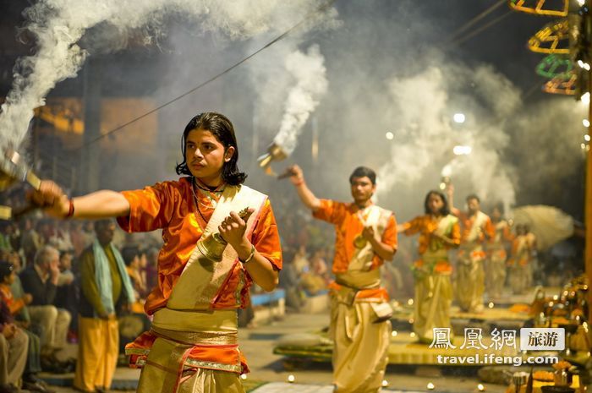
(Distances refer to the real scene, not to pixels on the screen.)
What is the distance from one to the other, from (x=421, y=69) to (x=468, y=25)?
0.90 meters

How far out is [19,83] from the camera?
6043 mm

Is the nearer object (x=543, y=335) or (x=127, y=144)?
(x=543, y=335)

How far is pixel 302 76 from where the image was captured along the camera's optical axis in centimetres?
993

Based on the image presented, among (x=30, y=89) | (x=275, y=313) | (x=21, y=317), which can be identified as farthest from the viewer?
(x=275, y=313)

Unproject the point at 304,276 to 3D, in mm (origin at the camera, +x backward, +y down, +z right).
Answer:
(-11469, 1142, 114)

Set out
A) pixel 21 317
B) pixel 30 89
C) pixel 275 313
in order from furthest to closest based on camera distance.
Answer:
pixel 275 313 → pixel 21 317 → pixel 30 89

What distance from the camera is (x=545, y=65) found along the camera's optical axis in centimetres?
1177

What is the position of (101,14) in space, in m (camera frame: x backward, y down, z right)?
(-6.14, -1.38, -1.48)

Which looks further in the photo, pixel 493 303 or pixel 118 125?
pixel 493 303

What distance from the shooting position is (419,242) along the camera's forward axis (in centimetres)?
959

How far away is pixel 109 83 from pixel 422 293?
4.33m

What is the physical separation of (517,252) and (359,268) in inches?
274

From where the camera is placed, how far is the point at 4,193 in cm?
763

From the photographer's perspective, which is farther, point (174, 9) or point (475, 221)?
point (475, 221)

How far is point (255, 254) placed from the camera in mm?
3424

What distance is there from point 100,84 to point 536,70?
22.2ft

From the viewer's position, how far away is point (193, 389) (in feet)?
11.3

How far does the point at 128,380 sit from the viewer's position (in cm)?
740

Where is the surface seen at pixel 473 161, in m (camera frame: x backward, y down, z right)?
(-12.77, -0.56, 2.81)

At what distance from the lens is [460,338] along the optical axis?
942 centimetres

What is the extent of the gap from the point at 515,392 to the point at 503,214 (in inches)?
282

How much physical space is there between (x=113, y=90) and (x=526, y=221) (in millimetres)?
7349
